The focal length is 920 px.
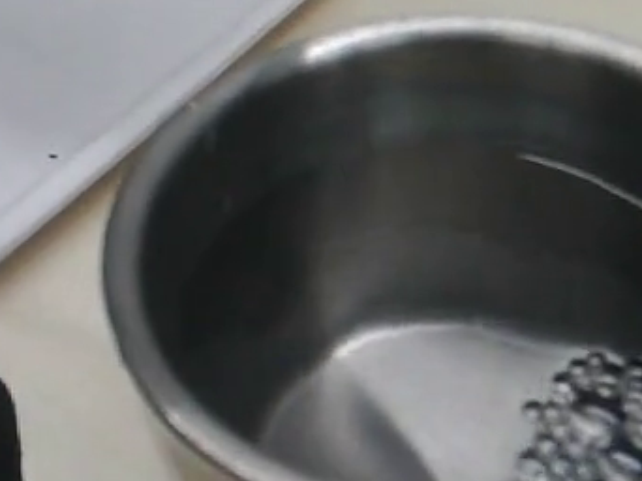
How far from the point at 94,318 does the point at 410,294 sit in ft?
0.278

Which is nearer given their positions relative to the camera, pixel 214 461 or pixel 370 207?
pixel 214 461

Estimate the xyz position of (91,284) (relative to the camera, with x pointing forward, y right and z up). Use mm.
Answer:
(204, -50, -10)

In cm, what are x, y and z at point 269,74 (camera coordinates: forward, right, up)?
(11.1, -0.6, 2.0)

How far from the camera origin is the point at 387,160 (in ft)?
0.405

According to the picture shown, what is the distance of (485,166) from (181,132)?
4.2 cm

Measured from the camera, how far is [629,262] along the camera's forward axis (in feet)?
0.385

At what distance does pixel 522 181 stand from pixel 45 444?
0.105 metres

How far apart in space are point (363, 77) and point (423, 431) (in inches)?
2.04

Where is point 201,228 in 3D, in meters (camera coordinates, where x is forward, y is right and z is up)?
(0.110, -0.014, 0.001)

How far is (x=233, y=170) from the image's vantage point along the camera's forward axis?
0.113 m

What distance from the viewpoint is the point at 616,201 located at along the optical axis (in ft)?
0.373

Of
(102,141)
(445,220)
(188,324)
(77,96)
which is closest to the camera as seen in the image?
(188,324)

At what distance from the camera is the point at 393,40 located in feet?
0.366

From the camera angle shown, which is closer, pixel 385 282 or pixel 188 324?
pixel 188 324

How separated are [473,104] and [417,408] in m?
0.046

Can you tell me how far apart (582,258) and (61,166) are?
134 mm

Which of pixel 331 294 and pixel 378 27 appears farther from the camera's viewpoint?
pixel 331 294

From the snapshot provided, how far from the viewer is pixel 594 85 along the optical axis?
0.349 ft

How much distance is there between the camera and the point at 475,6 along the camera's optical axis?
272 mm

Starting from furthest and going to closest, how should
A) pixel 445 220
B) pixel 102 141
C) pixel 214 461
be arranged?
pixel 102 141
pixel 445 220
pixel 214 461

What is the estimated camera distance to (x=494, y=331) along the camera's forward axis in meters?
0.140

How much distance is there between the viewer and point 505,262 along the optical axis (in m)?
0.133
